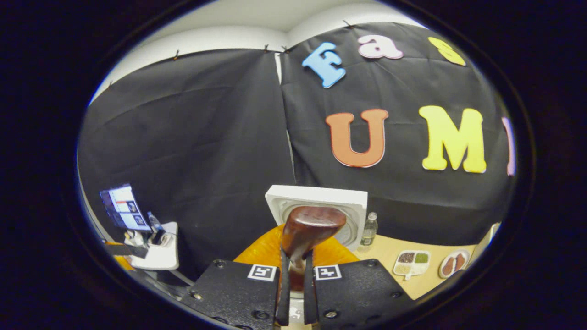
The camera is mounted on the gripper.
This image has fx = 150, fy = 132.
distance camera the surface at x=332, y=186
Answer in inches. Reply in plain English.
The depth of the surface at x=332, y=186 is 31.9 inches.

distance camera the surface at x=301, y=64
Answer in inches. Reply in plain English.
The depth of the surface at x=301, y=64 is 29.8 inches.

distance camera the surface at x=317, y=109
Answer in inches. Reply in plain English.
The depth of the surface at x=317, y=109 is 31.3 inches.

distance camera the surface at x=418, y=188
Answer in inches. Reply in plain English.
The depth of the surface at x=418, y=188 is 19.0 inches.

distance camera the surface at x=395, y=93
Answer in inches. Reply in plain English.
The depth of the surface at x=395, y=93 is 18.9 inches.

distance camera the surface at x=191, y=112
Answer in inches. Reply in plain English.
The depth of the surface at x=191, y=112 is 29.1 inches.

